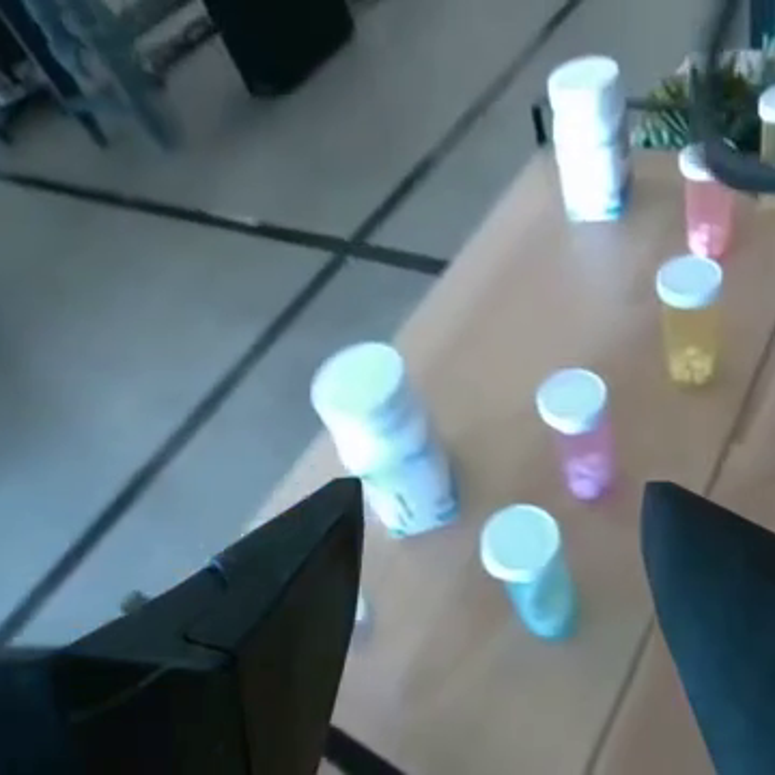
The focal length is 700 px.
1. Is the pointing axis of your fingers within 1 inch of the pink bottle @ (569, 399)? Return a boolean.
False
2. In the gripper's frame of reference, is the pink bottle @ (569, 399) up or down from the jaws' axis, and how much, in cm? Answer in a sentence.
For the arm to point straight at the pink bottle @ (569, 399), its up/down shift in gripper coordinates is 3.9 centimetres down.
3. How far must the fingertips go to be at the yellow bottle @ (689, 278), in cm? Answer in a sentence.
Measured at the fingertips, my distance to the yellow bottle @ (689, 278) is 21.6 centimetres.
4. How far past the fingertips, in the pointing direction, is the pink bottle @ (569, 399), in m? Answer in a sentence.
Only counting the approach direction, the pink bottle @ (569, 399) is forward of the fingertip plane by 0.157 metres.
